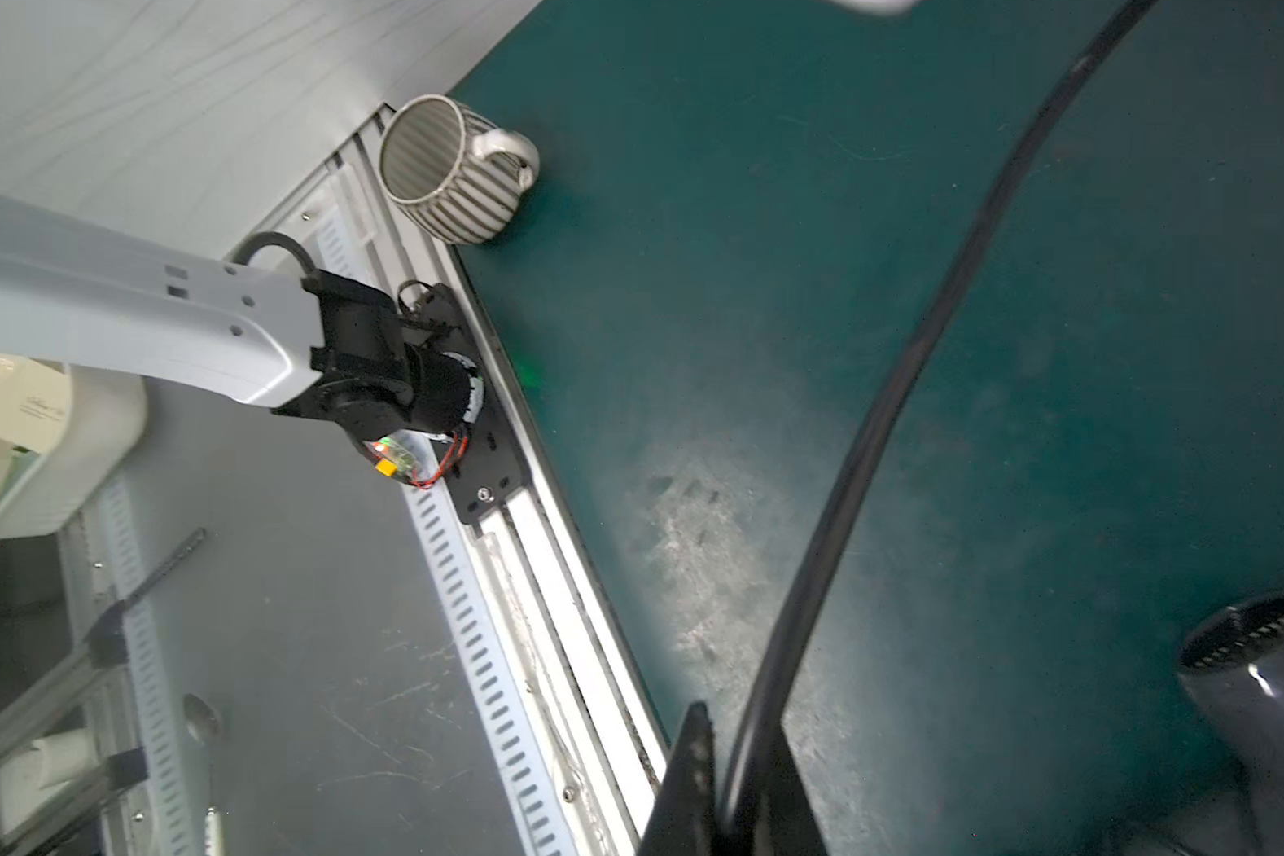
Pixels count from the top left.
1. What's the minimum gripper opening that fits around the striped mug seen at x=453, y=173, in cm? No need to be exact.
12 cm.
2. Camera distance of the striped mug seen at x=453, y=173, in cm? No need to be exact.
42 cm.
